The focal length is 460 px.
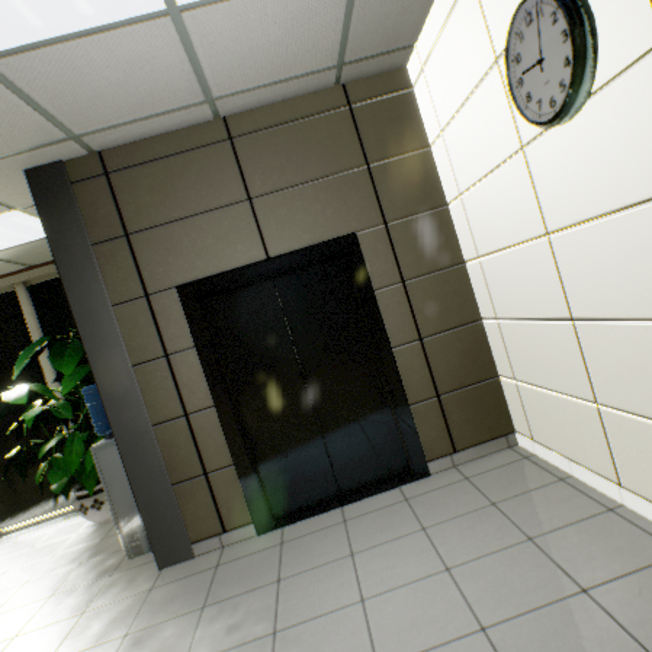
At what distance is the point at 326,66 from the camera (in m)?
3.43

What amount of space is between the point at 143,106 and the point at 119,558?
3.79 metres

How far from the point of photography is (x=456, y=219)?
12.4 feet

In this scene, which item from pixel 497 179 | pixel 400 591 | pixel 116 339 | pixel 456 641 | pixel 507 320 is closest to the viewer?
pixel 456 641

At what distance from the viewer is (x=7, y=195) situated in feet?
13.1

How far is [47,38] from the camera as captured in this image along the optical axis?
2374 millimetres

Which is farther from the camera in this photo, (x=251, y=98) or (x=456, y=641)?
(x=251, y=98)

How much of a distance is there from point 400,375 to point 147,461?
213cm

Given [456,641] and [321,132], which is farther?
[321,132]

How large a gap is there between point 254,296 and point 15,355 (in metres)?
4.50

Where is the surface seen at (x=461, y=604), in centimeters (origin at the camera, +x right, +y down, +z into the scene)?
(67, 137, 226)

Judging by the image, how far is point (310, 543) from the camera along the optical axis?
337 cm

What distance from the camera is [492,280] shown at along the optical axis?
3.44 metres

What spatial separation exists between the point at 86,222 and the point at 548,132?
130 inches

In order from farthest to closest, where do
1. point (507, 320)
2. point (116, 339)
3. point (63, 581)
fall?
point (63, 581) → point (116, 339) → point (507, 320)

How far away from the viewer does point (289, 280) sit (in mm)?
3903

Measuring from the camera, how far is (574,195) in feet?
7.36

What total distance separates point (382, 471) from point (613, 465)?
184 centimetres

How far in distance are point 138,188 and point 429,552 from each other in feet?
11.0

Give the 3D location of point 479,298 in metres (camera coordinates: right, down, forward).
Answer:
(1.28, -0.23, 3.79)

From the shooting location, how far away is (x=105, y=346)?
3687 mm

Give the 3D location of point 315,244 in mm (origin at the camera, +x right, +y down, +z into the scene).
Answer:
(-74, -656, 3763)

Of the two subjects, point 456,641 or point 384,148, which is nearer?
point 456,641
